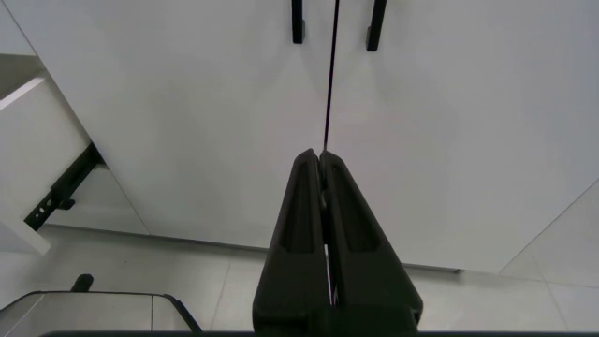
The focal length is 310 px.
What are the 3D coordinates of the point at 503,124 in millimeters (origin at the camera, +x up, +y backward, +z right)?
(59, -387, 263)

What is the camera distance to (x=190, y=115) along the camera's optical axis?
1.431 feet

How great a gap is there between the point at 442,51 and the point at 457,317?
1.978 ft

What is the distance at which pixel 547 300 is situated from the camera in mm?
693

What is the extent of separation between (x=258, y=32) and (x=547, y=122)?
0.37 meters

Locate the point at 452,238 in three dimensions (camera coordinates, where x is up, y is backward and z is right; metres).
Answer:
(-0.137, -0.605, 0.308)

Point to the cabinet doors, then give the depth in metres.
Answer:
[187, 111], 0.432 metres

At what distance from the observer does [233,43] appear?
0.34 m

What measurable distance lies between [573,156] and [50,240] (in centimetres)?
111.2

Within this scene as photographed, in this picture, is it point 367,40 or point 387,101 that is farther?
point 387,101

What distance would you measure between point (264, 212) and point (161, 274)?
33.5 cm

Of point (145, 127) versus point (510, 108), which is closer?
point (510, 108)

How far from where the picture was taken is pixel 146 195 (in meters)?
0.61

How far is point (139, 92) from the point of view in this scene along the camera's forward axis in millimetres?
416

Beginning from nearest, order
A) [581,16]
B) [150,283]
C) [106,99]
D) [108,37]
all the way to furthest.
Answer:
[581,16]
[108,37]
[106,99]
[150,283]

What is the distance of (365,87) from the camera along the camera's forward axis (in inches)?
14.49

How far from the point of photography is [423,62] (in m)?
0.34

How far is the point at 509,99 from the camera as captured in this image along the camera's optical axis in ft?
1.18
